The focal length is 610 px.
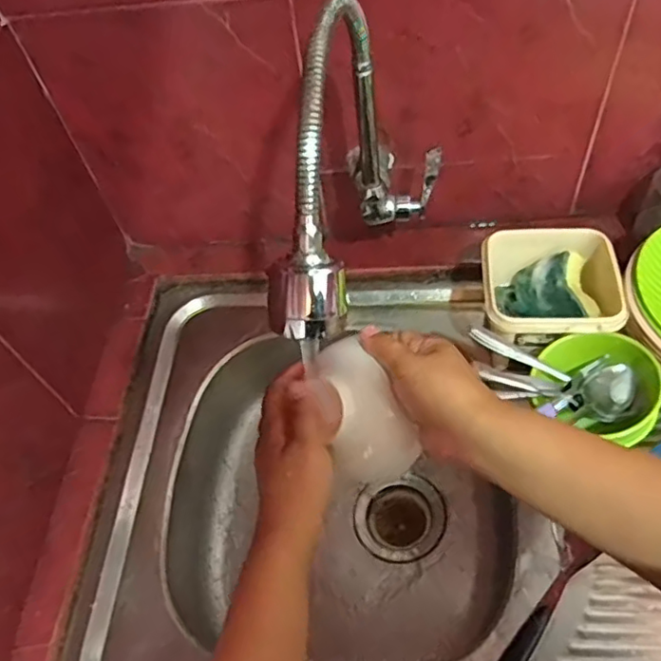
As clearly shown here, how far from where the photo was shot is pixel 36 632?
54.0 centimetres

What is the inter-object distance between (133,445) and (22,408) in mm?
127

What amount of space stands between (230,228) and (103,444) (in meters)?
0.286

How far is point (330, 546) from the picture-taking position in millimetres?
678

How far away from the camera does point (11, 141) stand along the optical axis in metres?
0.554

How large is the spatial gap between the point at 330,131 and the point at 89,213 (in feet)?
0.892

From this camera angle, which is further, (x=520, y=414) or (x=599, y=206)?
(x=599, y=206)

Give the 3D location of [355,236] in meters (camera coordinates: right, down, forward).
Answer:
(0.031, -0.113, 0.746)

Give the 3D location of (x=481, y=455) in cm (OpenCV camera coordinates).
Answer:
(9.6, 7.9, 38.3)

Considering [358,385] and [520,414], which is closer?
[520,414]

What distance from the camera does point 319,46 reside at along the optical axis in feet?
1.239

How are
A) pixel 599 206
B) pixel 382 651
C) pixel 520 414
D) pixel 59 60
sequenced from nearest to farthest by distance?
pixel 520 414 < pixel 59 60 < pixel 382 651 < pixel 599 206

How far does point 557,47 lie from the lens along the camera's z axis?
56.0 centimetres

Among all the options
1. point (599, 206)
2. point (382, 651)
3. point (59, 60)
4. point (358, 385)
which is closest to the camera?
point (358, 385)

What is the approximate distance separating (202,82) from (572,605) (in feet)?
1.897

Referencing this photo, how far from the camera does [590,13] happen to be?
1.748 ft

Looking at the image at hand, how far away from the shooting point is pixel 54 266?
608mm

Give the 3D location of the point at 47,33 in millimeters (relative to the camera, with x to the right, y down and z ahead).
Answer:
(-245, -257, 546)

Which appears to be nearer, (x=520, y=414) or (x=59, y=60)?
(x=520, y=414)

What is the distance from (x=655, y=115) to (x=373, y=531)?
541 mm

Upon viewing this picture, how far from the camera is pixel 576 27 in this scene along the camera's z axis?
544mm

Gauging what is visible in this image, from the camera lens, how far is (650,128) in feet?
2.062

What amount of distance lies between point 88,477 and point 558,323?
0.478 m
